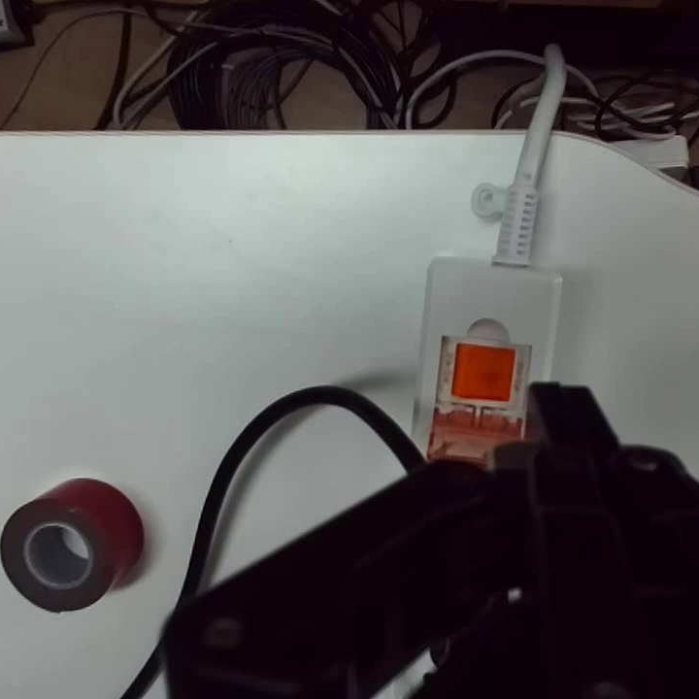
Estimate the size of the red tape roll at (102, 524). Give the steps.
Physical size ≈ 4.9 cm
Edges: (41, 496), (105, 593)
Apparent size = √((105 − 41)² + (593 − 496)²) = 116 px
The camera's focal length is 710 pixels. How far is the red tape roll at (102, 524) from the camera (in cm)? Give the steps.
Distance = focal length × physical size ÷ apparent size = 710 × 4.9 ÷ 116 = 30.0 cm
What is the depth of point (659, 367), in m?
0.291
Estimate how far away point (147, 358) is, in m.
0.307
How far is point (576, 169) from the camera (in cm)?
28.0
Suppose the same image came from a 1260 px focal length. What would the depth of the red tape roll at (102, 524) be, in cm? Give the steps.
Distance = focal length × physical size ÷ apparent size = 1260 × 4.9 ÷ 116 = 53.2 cm
